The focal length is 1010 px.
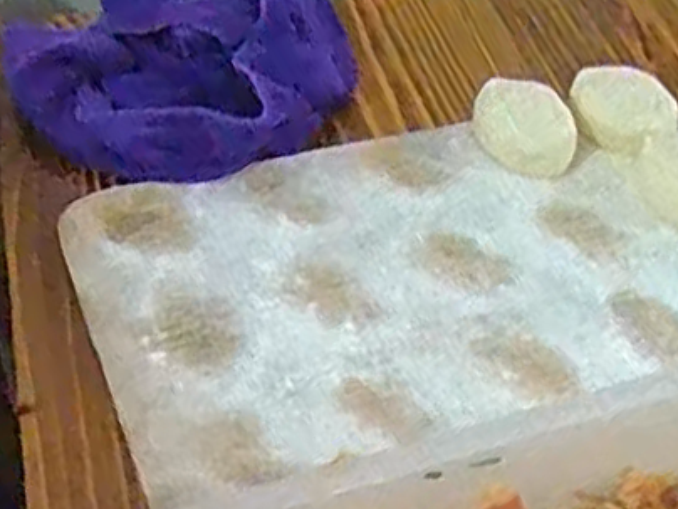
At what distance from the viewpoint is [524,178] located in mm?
604

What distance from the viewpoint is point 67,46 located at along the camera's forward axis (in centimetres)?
60.6

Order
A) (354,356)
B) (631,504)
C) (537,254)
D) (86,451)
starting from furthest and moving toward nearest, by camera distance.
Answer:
(537,254)
(354,356)
(86,451)
(631,504)

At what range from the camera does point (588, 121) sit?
2.046ft

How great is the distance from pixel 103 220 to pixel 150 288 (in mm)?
59

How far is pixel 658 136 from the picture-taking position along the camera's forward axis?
2.016 ft

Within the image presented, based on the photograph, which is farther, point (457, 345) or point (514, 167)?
point (514, 167)

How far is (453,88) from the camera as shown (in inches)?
27.73

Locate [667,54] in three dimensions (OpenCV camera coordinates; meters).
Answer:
(0.228, -0.138, 0.734)

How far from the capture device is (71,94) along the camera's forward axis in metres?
0.59

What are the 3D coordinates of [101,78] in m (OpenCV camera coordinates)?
(-0.138, -0.102, 0.590)

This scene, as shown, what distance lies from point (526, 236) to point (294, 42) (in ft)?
0.59

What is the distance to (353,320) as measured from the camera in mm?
522

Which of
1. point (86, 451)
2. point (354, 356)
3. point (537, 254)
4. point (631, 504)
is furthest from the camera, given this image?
point (537, 254)

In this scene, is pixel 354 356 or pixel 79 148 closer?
pixel 354 356

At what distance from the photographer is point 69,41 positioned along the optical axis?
1.994 feet

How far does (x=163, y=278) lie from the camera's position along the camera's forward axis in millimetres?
525

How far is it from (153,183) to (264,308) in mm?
109

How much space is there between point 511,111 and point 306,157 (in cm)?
12.4

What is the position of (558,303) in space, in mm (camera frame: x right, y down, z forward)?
(116, 27, 547)

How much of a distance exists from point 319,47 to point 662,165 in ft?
0.71

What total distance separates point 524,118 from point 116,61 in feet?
0.79

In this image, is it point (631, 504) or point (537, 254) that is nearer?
point (631, 504)
